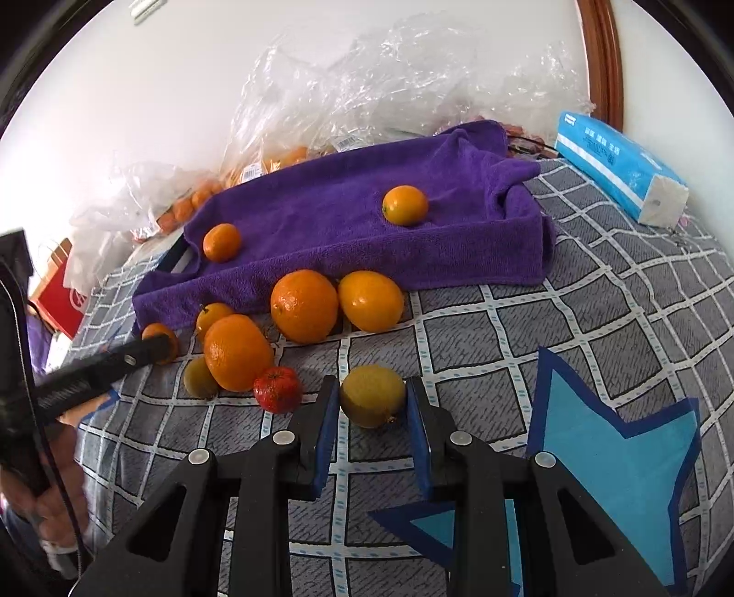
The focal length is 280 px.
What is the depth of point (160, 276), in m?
0.216
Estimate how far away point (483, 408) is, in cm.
11.5
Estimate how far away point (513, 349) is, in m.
0.130
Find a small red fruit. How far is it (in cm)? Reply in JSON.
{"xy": [279, 390], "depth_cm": 12.5}
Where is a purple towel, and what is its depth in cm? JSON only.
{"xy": [314, 214], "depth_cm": 26.1}
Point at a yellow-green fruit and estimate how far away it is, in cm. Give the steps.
Position in the image: (373, 392)
Endpoints: (373, 364), (373, 428)
Size in pixels = 428 - 364 = 64 px
Physical size ≈ 2.6 cm
Distance = focal length * physical size / size in pixels = 280 * 2.6 / 64 = 11.4 cm
